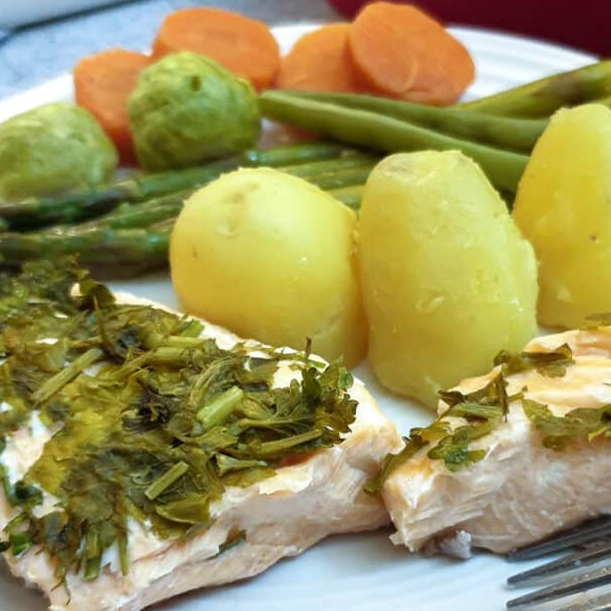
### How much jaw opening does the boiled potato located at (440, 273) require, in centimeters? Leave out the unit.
4

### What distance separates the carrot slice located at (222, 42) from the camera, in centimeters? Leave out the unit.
45

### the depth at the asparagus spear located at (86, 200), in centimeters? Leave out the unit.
39

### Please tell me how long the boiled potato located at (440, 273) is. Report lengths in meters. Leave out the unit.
0.06

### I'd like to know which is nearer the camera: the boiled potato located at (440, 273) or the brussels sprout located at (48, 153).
boiled potato

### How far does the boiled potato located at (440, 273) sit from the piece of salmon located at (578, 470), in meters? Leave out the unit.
0.06

